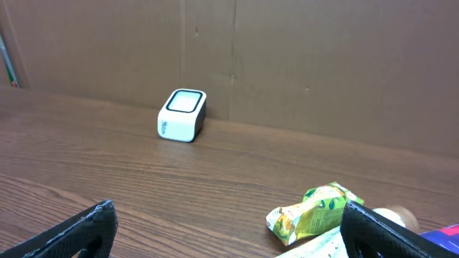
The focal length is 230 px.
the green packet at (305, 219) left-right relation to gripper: Right
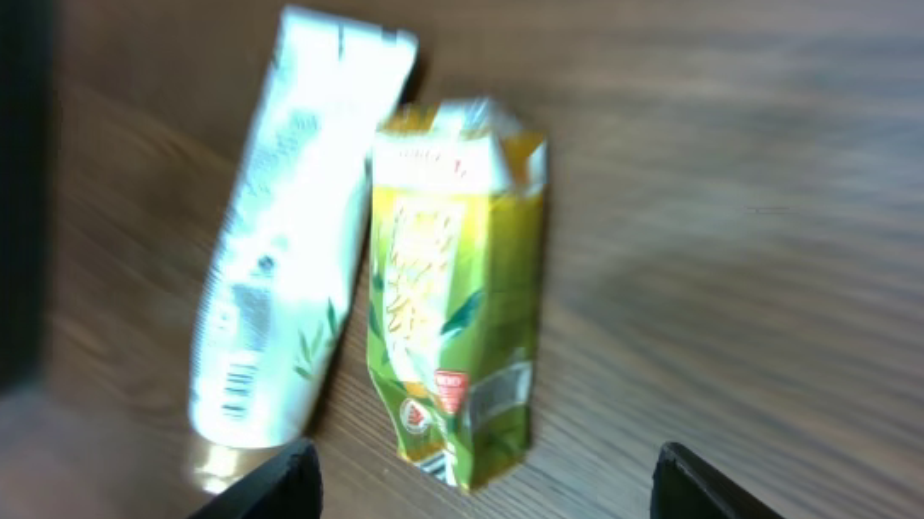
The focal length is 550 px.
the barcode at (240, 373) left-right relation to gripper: Left
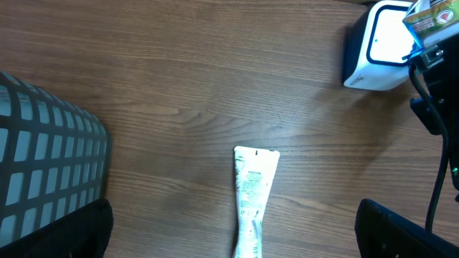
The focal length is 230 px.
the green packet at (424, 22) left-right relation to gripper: Right
